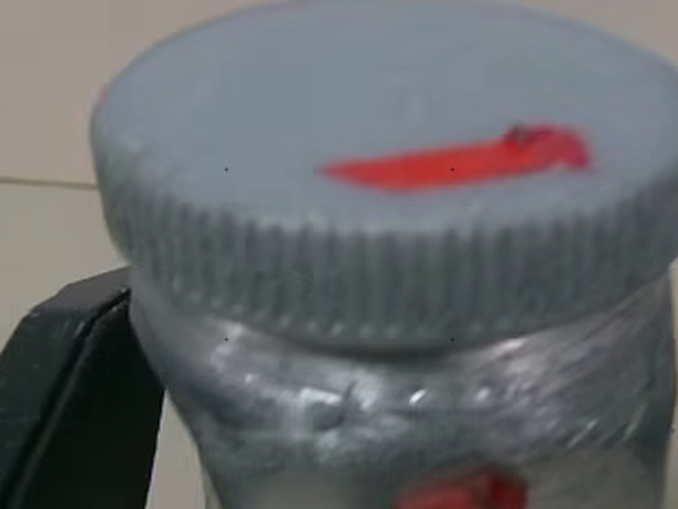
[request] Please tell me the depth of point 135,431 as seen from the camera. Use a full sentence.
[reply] In camera coordinates, point 135,431 has a depth of 0.080 metres.
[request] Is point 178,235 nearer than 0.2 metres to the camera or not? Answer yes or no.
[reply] Yes.
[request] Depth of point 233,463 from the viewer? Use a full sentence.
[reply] The camera depth at point 233,463 is 0.067 metres.
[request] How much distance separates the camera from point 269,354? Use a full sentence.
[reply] Looking through the camera, point 269,354 is about 0.064 metres away.
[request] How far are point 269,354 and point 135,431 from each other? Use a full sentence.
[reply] The actual distance between point 269,354 and point 135,431 is close to 0.023 metres.
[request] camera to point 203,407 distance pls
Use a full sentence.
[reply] The camera sees point 203,407 at a depth of 0.067 metres.
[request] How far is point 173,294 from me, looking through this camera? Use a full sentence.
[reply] In this image, the depth of point 173,294 is roughly 0.067 metres.
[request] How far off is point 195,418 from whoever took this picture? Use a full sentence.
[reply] In this image, the depth of point 195,418 is roughly 0.069 metres.
